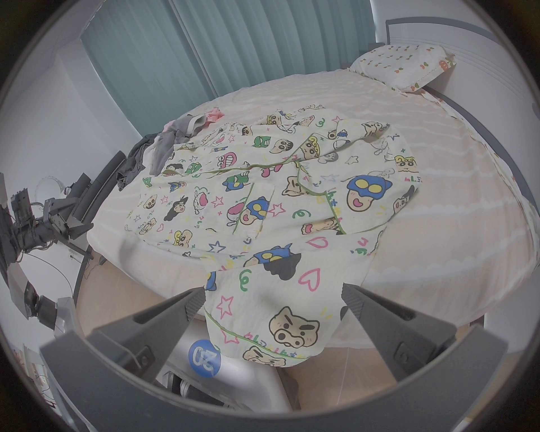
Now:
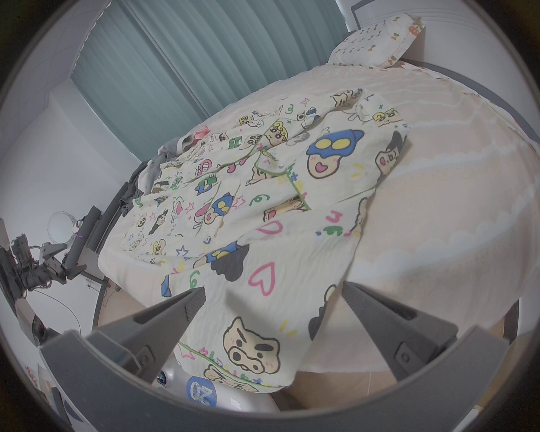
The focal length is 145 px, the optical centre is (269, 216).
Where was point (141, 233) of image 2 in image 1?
[151, 216]
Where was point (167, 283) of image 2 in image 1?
[214, 279]
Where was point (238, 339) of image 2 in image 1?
[285, 323]
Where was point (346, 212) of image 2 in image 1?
[370, 239]
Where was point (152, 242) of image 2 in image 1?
[172, 230]
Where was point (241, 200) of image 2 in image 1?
[279, 208]
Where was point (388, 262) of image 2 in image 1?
[389, 275]
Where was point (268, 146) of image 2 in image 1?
[301, 158]
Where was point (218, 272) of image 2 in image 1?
[273, 273]
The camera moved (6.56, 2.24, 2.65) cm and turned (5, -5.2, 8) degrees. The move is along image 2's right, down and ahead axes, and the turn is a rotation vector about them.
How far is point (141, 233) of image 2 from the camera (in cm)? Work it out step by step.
Same point in image 1: (151, 216)
Lens distortion: too large to triangulate
Estimated depth ≈ 28.3 cm
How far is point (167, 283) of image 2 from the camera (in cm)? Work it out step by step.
Same point in image 1: (214, 279)
Lens distortion: too large to triangulate
Estimated depth ≈ 12.0 cm
